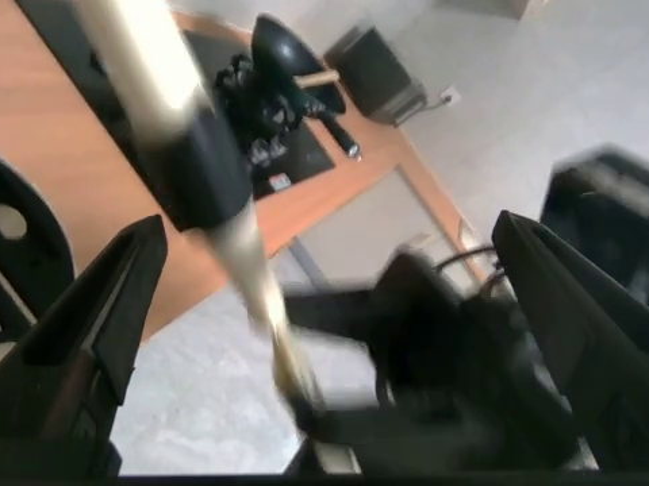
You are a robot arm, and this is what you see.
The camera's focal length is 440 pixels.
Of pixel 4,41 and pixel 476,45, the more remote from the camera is pixel 476,45.
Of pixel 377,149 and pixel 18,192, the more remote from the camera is pixel 377,149.
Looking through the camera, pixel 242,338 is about 192 centimetres away.
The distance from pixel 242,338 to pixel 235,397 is 27 centimetres.
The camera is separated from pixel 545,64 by 192 centimetres.
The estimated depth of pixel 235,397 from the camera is 174 centimetres.
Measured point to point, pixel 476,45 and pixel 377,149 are 78 centimetres apart.
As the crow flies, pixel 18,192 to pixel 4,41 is 46 centimetres.
